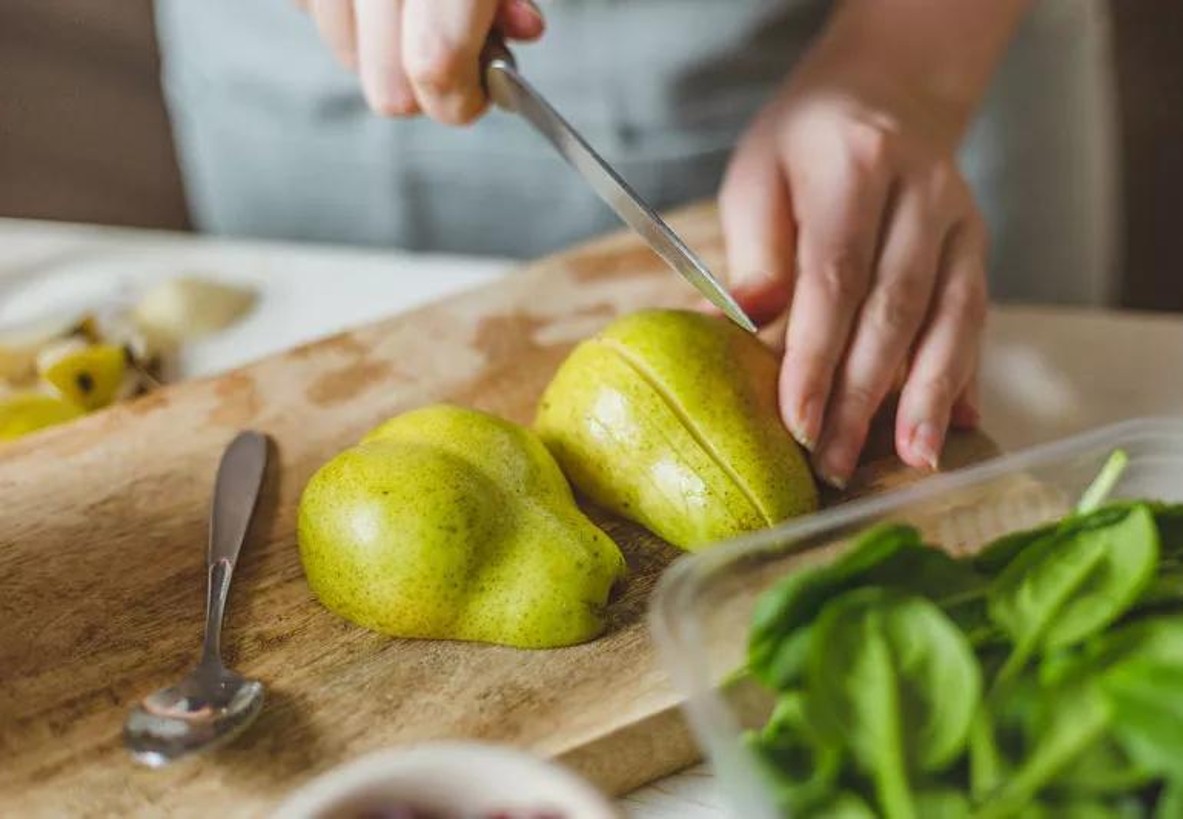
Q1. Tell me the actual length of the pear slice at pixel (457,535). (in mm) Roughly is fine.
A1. Approx. 92 millimetres

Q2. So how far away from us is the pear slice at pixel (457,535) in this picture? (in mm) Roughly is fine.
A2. Approx. 595 millimetres

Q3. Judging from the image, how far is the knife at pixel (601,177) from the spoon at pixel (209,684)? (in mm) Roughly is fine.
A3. Approx. 186 millimetres

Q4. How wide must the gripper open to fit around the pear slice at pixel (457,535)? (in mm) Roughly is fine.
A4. Approx. 64 millimetres

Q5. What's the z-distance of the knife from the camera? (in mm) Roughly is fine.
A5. Approx. 634 millimetres

